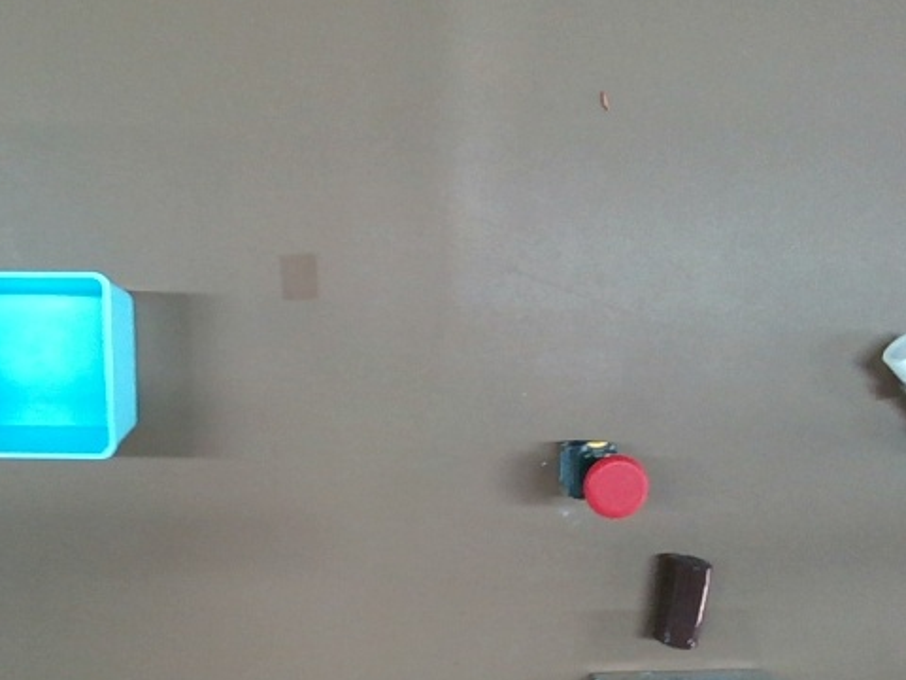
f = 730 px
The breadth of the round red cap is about four centimetres.
